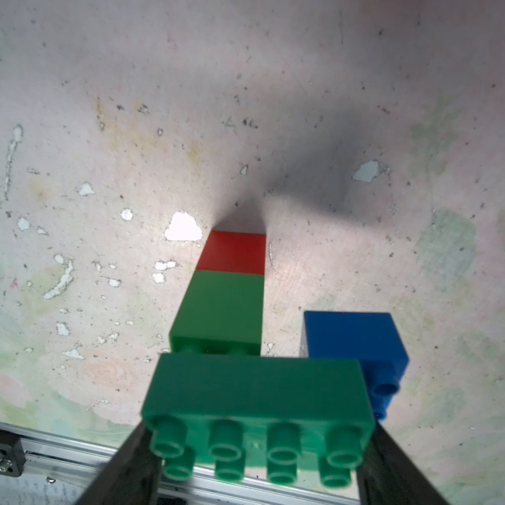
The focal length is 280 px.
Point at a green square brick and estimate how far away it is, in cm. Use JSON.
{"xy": [221, 311], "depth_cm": 10.6}
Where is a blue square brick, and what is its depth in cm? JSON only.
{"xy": [352, 339], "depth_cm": 9.2}
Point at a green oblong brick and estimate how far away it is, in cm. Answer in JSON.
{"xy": [258, 384], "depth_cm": 7.5}
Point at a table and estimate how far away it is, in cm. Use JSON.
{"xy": [411, 131], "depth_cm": 13.0}
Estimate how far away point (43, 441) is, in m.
0.290
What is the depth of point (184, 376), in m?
0.077
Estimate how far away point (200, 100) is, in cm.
12.9
